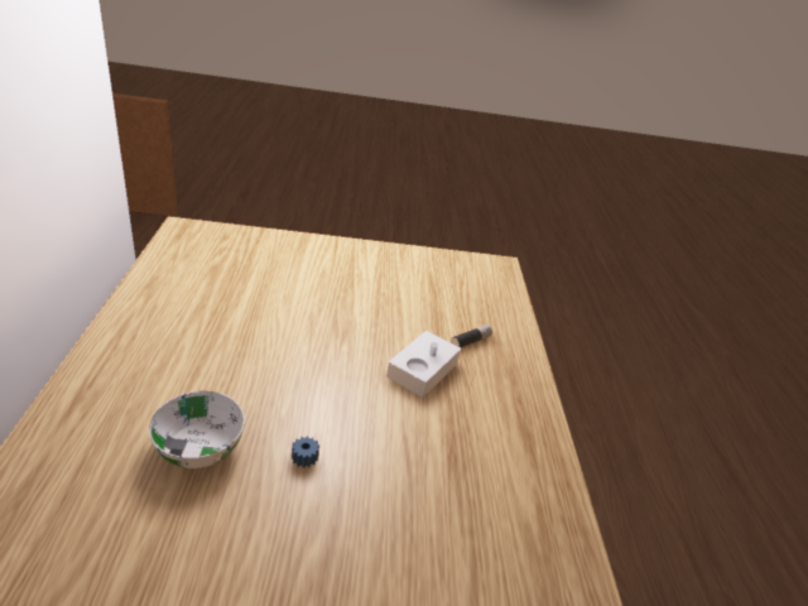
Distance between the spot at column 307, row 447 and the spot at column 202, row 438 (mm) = 114
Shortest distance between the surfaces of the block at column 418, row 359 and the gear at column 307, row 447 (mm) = 150
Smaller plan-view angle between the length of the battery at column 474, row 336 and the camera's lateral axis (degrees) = 36
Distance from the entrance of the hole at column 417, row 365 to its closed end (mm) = 8
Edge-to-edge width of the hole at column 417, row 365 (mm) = 28
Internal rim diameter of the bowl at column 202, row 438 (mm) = 92
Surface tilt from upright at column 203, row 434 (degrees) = 90
